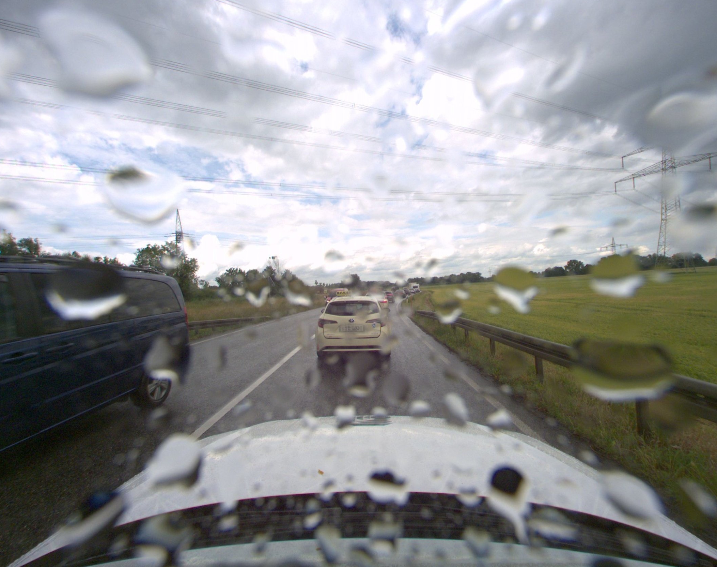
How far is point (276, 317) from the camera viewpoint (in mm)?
21086

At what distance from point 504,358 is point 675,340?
1044 cm

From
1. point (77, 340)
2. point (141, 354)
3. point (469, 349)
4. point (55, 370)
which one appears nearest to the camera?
point (55, 370)

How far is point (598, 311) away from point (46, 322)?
28132 mm

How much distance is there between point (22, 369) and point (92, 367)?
689 millimetres

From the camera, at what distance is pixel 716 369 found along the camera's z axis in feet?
26.0

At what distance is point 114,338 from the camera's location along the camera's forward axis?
3836mm

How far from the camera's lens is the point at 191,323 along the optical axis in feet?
18.2

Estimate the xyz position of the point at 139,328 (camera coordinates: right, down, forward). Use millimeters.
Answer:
(-2882, 589, 4340)

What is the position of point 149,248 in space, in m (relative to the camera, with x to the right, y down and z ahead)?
(-40.49, -6.63, 64.20)

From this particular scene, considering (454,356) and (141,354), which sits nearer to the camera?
(141,354)

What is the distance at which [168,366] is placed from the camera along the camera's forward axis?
490cm

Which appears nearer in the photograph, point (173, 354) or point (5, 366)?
point (5, 366)

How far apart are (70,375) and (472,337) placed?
332 inches

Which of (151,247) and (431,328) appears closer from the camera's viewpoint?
(431,328)

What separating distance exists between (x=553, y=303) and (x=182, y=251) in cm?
6714

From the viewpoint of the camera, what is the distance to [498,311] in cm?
2726

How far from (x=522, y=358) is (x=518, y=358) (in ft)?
0.78

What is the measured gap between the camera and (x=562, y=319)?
2000 centimetres

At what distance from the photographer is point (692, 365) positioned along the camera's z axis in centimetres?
838

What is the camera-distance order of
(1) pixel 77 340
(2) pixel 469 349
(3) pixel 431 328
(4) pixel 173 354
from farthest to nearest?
(3) pixel 431 328 > (2) pixel 469 349 > (4) pixel 173 354 > (1) pixel 77 340

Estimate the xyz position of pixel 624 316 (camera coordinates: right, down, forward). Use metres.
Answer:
(15.46, 1.91, 19.12)

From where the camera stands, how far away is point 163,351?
4719 millimetres
